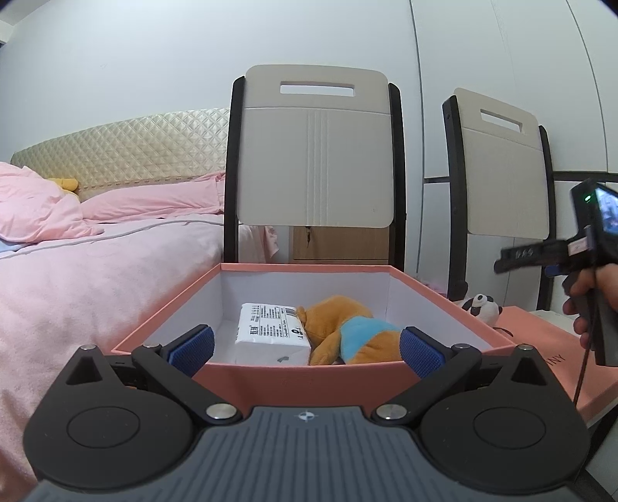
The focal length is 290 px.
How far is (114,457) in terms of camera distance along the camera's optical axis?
0.120 feet

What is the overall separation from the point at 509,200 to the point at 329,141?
0.427m

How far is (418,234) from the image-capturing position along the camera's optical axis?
57.96 inches

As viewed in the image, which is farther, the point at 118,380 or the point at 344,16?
the point at 344,16

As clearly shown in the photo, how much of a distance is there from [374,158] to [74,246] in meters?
0.540

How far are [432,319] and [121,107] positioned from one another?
1.696m

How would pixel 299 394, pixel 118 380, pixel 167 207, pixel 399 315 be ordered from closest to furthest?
pixel 118 380
pixel 299 394
pixel 399 315
pixel 167 207

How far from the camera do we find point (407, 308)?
1.348 feet

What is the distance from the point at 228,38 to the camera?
1.173 m

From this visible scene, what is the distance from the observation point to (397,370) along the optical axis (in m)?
0.163

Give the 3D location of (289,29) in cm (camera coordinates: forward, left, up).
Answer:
(119.0, 9.5, 122.9)

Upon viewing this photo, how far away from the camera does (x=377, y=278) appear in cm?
49.0

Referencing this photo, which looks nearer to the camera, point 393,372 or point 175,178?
point 393,372

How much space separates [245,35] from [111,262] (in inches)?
59.61

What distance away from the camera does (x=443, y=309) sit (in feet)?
1.000

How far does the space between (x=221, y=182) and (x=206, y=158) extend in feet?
0.958

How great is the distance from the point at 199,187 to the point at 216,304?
64.6 cm

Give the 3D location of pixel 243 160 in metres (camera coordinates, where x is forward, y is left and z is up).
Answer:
(0.512, 0.118, 0.185)

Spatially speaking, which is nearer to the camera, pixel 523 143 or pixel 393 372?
pixel 393 372

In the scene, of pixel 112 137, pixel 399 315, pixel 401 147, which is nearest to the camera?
pixel 399 315

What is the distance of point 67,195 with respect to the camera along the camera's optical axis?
0.637 m

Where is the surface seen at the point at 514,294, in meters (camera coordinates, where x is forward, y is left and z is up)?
(0.738, -0.655, -0.113)

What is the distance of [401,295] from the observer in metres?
0.437
